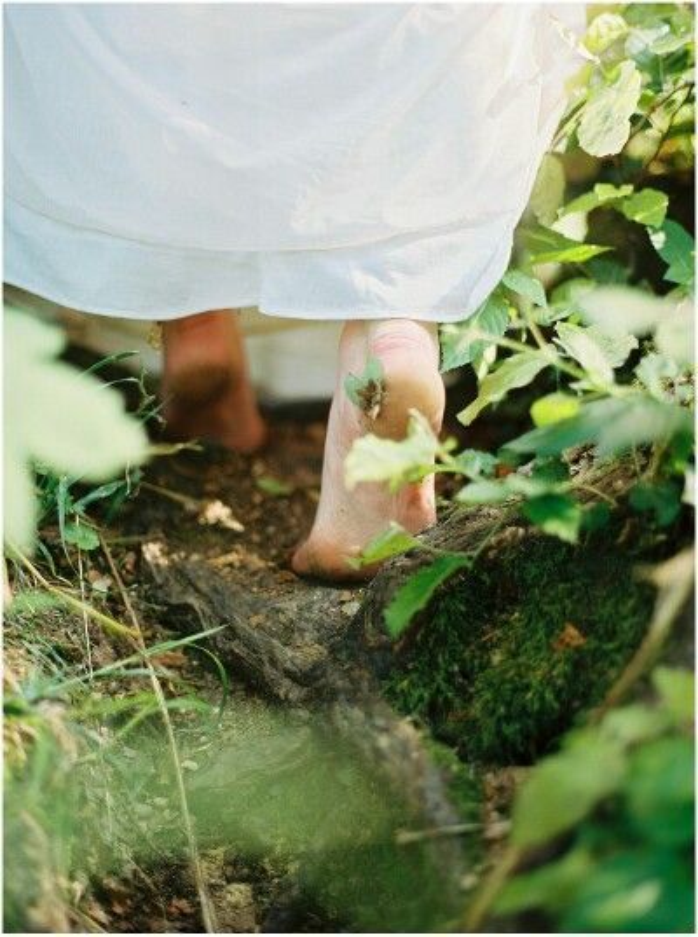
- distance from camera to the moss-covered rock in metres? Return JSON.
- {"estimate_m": 1.22}
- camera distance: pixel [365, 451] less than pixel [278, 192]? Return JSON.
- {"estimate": true}
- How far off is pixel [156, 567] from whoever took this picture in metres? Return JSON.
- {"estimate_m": 1.61}
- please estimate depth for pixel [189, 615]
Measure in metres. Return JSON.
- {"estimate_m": 1.55}
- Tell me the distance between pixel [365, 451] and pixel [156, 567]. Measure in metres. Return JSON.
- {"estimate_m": 0.56}
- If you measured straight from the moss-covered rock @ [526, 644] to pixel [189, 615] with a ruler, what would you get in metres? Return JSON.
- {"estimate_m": 0.44}
